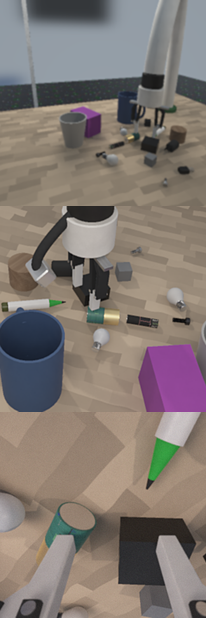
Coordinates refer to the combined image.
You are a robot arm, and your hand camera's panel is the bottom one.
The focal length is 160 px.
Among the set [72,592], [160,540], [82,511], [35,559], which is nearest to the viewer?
[160,540]

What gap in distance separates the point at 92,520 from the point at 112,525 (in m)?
0.021

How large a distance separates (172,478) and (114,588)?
0.434 ft

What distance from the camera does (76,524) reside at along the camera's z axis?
0.306 feet

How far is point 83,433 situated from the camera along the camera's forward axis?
84 millimetres

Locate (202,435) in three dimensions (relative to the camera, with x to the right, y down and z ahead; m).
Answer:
(0.053, -0.042, 0.078)

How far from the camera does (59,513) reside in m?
0.093

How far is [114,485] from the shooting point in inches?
3.93

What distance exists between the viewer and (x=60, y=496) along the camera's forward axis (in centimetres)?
10.8

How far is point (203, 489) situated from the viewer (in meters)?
0.095

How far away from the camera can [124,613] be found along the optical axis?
20.4 cm

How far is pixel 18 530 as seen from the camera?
13.1 cm

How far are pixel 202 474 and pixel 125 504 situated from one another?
0.168ft

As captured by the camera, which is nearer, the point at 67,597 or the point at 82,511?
the point at 82,511

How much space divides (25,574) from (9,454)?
123 mm

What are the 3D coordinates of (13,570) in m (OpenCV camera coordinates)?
(-0.089, 0.055, 0.164)
